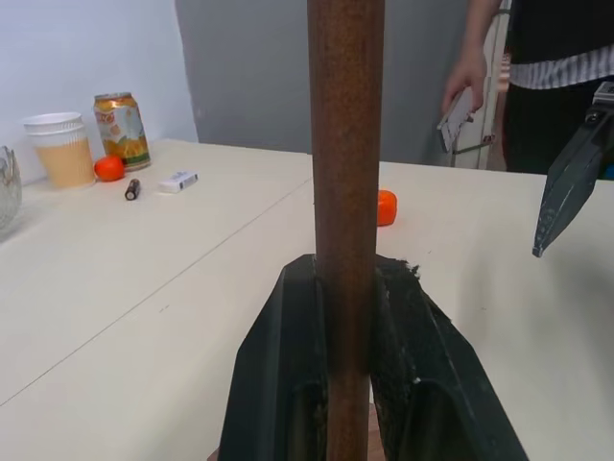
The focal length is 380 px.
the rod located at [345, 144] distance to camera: 6.9 cm.
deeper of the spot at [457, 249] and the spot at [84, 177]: The spot at [84, 177].
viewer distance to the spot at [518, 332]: 24.9 cm.
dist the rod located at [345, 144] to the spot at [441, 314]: 3.6 cm.
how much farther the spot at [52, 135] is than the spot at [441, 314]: 47.6 cm.
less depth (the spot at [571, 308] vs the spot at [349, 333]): The spot at [349, 333].
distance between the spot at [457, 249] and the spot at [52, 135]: 56.8 cm.
